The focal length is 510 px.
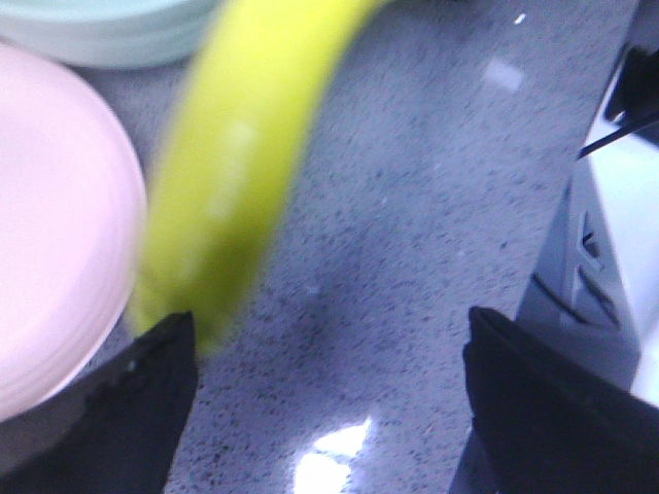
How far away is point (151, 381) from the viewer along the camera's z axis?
8.7 cm

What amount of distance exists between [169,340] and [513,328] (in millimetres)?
68

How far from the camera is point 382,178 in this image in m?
0.289

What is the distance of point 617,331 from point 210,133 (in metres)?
0.540

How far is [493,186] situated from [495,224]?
2.3cm

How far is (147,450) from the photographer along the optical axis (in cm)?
8.6

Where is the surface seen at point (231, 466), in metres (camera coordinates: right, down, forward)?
(-0.048, 0.116, 0.246)

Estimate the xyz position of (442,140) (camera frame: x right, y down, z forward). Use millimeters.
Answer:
(66, -50, 299)

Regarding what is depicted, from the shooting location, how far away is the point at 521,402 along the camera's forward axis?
0.089 metres

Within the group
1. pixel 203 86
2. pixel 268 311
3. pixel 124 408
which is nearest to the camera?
pixel 124 408

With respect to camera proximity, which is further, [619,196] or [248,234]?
[619,196]

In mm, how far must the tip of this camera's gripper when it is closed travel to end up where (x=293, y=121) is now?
62

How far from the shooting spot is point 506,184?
298 mm

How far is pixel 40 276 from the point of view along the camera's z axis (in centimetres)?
25.3

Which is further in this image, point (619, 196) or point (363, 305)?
point (619, 196)

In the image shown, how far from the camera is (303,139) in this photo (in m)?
0.136

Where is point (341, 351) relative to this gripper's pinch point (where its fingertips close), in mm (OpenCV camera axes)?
(6, 32, 148)

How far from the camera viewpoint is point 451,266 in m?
0.283

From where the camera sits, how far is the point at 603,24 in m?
0.331

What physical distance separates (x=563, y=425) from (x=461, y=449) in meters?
0.209

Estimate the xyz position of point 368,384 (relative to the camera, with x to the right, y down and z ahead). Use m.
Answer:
(0.020, 0.082, 0.262)

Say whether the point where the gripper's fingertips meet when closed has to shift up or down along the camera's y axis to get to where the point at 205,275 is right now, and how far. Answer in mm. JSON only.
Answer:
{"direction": "up", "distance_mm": 20}

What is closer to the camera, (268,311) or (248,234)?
(248,234)

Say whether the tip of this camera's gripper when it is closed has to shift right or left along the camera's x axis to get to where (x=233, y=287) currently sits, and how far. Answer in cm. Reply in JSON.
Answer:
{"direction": "left", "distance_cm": 2.6}

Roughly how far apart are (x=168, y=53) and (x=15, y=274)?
132 mm

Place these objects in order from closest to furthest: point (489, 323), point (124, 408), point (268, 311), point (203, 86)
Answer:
1. point (124, 408)
2. point (489, 323)
3. point (203, 86)
4. point (268, 311)

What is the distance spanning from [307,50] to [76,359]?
18.5 cm
